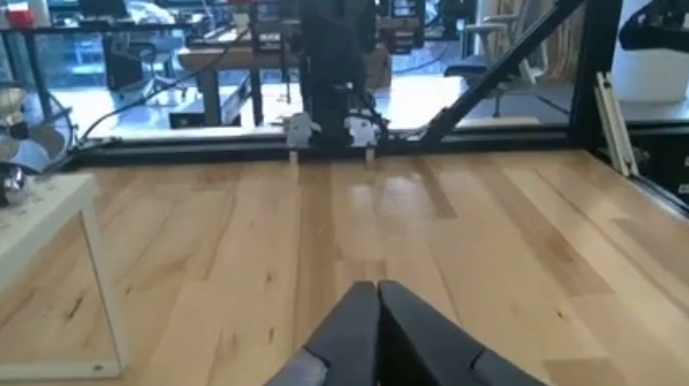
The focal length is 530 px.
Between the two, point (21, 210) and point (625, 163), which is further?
point (625, 163)

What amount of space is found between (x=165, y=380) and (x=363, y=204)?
0.322 metres

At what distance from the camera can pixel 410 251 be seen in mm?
501

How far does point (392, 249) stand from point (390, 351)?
16.60 inches

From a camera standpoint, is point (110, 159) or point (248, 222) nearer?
point (248, 222)

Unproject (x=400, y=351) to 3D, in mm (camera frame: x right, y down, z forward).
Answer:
(9, 25, 82)

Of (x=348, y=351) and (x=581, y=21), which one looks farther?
(x=581, y=21)

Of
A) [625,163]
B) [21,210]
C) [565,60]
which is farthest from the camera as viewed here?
[565,60]

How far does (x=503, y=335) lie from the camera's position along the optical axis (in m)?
0.378

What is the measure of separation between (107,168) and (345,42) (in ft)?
1.379

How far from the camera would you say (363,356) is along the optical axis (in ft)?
0.232

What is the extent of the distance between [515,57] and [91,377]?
639 millimetres

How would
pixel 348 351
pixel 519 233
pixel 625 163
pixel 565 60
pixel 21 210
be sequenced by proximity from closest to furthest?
1. pixel 348 351
2. pixel 21 210
3. pixel 519 233
4. pixel 625 163
5. pixel 565 60

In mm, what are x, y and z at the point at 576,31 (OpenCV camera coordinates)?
(332, -231, 764)

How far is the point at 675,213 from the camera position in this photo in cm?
56.4

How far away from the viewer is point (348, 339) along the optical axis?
0.249 feet

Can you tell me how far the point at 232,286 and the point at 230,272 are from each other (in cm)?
2.6

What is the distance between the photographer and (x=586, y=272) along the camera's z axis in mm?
458

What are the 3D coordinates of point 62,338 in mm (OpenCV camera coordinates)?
(-214, 110, 386)

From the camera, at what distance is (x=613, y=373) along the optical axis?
0.338m

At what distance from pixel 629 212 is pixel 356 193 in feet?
0.995

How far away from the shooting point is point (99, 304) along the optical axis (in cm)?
42.7

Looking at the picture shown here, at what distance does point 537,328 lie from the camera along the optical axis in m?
0.384
